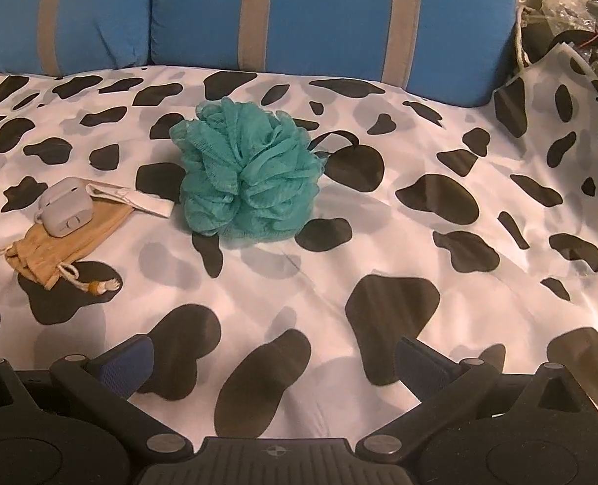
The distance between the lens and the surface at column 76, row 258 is 275 millimetres.
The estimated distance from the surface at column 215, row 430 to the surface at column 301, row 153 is 215 millimetres.
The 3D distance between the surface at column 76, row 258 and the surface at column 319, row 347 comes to 214 millimetres.
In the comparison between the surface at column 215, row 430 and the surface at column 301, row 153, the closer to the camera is the surface at column 215, row 430.
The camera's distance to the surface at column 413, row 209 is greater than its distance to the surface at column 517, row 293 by 91 millimetres.
